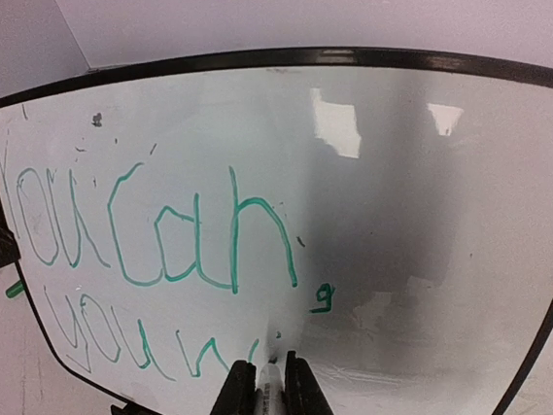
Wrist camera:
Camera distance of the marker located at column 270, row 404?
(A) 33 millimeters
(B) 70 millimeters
B
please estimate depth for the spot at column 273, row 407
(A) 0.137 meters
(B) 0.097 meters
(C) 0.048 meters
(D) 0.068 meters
D
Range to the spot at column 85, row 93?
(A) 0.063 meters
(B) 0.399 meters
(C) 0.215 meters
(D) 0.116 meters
D
